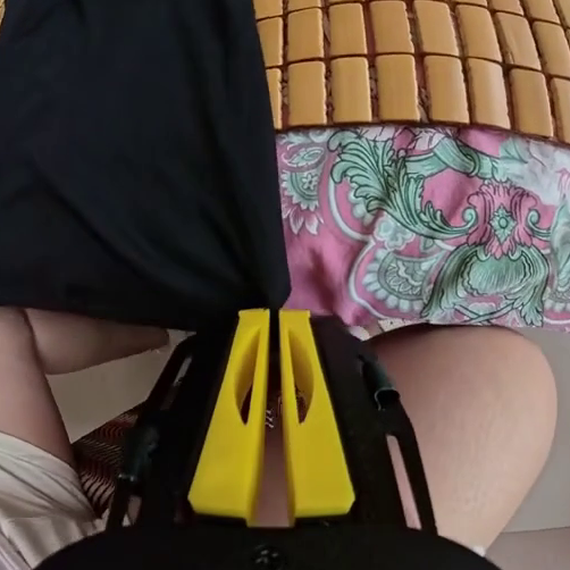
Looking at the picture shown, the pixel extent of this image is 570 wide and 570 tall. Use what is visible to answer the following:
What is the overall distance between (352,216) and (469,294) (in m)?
0.082

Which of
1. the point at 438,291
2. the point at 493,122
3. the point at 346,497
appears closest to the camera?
the point at 346,497

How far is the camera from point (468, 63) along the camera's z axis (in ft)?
0.444

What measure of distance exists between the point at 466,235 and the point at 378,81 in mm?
96

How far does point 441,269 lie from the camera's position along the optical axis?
6.59 inches

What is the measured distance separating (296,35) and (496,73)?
0.117m

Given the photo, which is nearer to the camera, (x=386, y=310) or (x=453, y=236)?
(x=453, y=236)

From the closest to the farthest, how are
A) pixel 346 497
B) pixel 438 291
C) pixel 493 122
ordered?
pixel 346 497 < pixel 493 122 < pixel 438 291

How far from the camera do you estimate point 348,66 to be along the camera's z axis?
15.5 centimetres

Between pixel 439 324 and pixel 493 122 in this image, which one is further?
pixel 439 324

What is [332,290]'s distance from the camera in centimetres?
19.3

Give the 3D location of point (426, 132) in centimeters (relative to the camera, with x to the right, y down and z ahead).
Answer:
(7.6, -8.2, 15.1)

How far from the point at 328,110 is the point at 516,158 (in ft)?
0.352

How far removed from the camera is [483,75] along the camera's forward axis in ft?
0.439

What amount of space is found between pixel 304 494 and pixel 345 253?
13.9cm

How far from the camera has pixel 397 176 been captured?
6.24 inches

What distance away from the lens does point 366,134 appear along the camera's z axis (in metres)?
0.162

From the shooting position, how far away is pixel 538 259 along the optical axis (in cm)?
14.5

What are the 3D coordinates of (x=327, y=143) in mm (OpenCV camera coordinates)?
(24, -79, 168)

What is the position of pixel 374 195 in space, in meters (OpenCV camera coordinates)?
(0.048, -0.049, 0.166)

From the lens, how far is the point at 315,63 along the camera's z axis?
0.160m

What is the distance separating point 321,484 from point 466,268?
147mm

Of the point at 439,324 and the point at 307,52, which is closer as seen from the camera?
the point at 307,52
